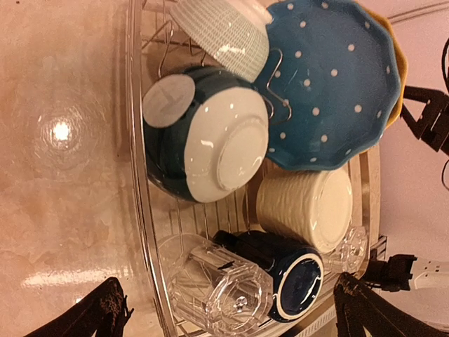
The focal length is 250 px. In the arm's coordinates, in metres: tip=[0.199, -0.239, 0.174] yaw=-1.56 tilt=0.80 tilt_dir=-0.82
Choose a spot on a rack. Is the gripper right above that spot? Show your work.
Rack: pixel (164, 215)
Spot straight below the gripper: (125, 229)
Gap right in the image ≈ 0.043 m
Gap up in the image ≈ 0.011 m
Image right, in the arm's axes = (cos(yaw), sin(yaw)) = (cos(-1.56), sin(-1.56)) = (0.011, -1.000)
Image up, in the arm's axes = (-sin(yaw), cos(yaw)) = (1.000, 0.011)
Move = gap right · image right + gap up · image up = 0.043 · (0.011, -1.000) + 0.011 · (1.000, 0.011) = (0.011, -0.043) m
Goal = tip + move = (0.199, -0.239) + (0.011, -0.043) = (0.210, -0.282) m
Distance to move = √(0.011² + (-0.043)²) = 0.044 m
Lined up (within 0.02 m)? 0.044 ≥ 0.02, so no
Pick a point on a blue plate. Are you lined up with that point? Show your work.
Blue plate: pixel (335, 76)
Spot straight below the gripper: (125, 229)
Gap right in the image ≈ 0.149 m
Gap up in the image ≈ 0.140 m
Image right, in the arm's axes = (cos(yaw), sin(yaw)) = (cos(-1.56), sin(-1.56)) = (0.011, -1.000)
Image up, in the arm's axes = (-sin(yaw), cos(yaw)) = (1.000, 0.011)
Move = gap right · image right + gap up · image up = 0.149 · (0.011, -1.000) + 0.140 · (1.000, 0.011) = (0.142, -0.147) m
Goal = tip + move = (0.199, -0.239) + (0.142, -0.147) = (0.341, -0.386) m
Distance to move = √(0.142² + (-0.147)²) = 0.204 m
Lined up (within 0.02 m)? 0.204 ≥ 0.02, so no
